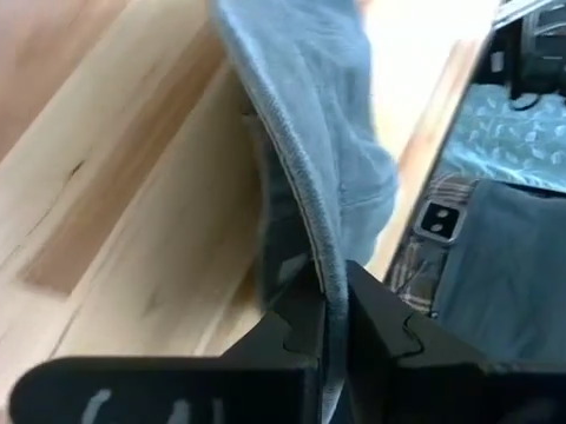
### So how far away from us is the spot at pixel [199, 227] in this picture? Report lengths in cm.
around 18.3cm

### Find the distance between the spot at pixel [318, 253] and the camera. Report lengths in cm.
around 8.5cm

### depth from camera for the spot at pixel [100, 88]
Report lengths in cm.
around 13.0cm

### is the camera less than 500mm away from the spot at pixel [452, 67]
yes

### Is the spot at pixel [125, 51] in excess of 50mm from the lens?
yes

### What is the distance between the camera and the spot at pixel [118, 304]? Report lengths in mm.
around 159mm

